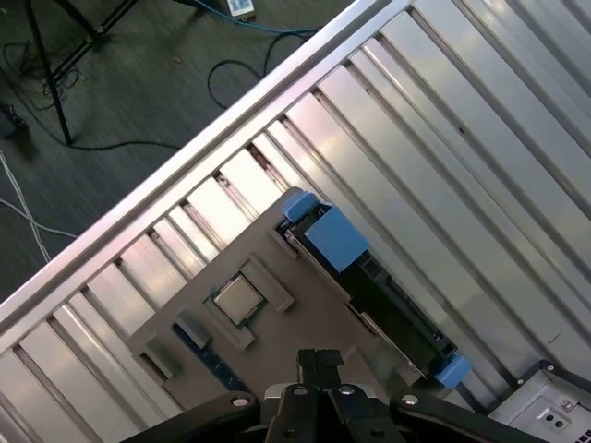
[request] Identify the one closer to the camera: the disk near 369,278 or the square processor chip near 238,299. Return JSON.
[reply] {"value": "disk"}
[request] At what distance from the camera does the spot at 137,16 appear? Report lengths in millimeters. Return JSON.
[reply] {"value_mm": 1181}
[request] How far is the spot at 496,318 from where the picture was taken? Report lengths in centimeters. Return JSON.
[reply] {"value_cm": 33.6}
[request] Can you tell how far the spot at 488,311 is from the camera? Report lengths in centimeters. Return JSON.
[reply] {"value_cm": 33.6}
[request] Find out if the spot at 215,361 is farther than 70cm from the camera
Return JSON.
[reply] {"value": false}
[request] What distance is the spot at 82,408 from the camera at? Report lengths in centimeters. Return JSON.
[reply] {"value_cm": 32.8}
